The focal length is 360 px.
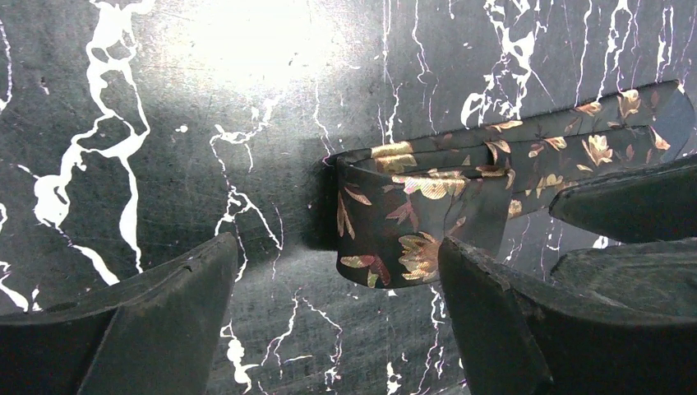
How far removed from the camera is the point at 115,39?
13.6cm

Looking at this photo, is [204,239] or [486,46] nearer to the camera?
[204,239]

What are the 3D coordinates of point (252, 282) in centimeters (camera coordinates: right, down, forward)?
(-4.6, 4.2, 18.4)

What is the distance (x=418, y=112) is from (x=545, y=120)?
4.03 inches

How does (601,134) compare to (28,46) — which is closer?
(28,46)

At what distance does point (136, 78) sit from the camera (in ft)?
0.465

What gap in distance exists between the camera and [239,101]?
16.0cm

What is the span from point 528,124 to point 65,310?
0.252 meters

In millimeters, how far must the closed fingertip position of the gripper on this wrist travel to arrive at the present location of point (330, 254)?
51

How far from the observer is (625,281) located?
0.371 feet

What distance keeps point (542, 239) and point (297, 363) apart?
20.5 centimetres

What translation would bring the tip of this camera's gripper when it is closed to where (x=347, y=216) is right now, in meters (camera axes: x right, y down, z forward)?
(0.005, -0.011, 0.015)

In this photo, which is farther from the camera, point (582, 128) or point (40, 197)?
point (582, 128)

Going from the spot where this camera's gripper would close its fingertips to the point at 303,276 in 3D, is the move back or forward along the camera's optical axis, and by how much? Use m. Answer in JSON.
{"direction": "forward", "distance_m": 0.046}

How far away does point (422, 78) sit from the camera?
197mm

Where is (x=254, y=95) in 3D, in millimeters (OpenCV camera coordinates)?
(-40, -48, 162)

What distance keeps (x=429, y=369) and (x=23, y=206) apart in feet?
0.828

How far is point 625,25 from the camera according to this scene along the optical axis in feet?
0.841

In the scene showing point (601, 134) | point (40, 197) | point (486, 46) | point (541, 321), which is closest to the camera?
point (541, 321)

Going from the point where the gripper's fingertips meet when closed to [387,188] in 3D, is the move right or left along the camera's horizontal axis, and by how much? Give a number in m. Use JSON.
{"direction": "right", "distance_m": 0.022}

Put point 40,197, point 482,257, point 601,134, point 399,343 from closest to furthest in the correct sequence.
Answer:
point 482,257 < point 40,197 < point 399,343 < point 601,134

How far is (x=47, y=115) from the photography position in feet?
0.436

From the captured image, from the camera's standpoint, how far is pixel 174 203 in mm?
159

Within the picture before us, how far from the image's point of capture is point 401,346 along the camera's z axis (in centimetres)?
23.9

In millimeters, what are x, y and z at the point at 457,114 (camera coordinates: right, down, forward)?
(69, -52, 212)

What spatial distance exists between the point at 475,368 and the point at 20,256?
0.572ft

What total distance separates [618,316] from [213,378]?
186 mm
